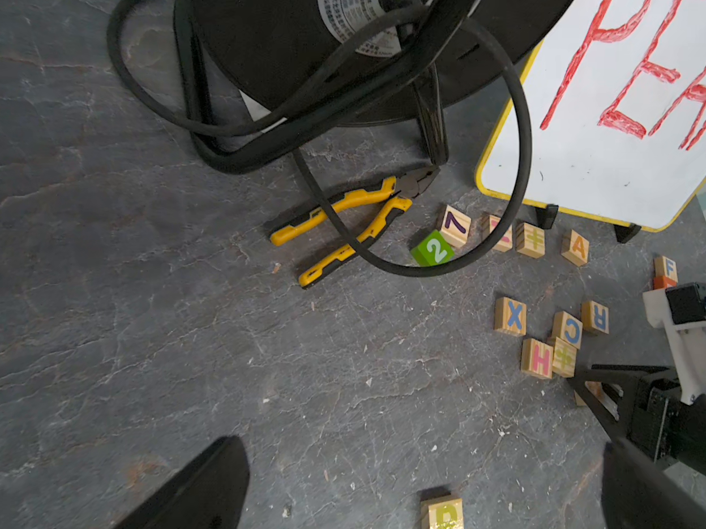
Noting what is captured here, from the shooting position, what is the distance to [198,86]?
313 millimetres

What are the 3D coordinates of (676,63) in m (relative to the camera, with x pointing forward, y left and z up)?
(0.313, -0.317, 0.186)

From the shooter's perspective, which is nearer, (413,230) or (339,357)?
(339,357)

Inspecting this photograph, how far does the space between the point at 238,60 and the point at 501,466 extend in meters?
0.353

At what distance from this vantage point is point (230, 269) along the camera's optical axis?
299mm

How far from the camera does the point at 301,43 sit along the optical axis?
23.5 centimetres

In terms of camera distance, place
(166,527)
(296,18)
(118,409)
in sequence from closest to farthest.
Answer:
(166,527)
(296,18)
(118,409)

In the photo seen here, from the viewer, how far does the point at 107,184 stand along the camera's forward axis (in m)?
0.289

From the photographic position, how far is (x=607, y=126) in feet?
1.131

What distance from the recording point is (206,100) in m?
0.315

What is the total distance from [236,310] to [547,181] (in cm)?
32.1

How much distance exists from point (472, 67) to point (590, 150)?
6.95 inches

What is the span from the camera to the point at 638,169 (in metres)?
0.388

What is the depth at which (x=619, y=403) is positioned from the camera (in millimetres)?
322

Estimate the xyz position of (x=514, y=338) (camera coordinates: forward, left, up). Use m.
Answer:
(0.363, -0.165, -0.070)

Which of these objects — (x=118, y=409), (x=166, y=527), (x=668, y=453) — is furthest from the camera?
(x=668, y=453)

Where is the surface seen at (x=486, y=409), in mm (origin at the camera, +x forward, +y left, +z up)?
(333, -123, -123)

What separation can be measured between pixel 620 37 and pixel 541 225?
189 mm

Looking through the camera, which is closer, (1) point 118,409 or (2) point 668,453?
(1) point 118,409

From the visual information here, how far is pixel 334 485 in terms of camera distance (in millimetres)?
282

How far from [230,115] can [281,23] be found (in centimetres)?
12.6

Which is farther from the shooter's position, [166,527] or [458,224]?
[458,224]

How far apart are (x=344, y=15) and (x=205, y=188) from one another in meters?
0.158
